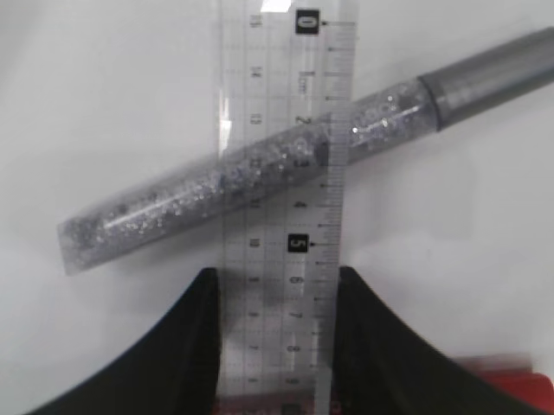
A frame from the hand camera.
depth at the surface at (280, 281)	4 inches.
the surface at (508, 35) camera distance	4 inches.
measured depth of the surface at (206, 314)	4 inches.
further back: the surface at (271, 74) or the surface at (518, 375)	The surface at (518, 375).
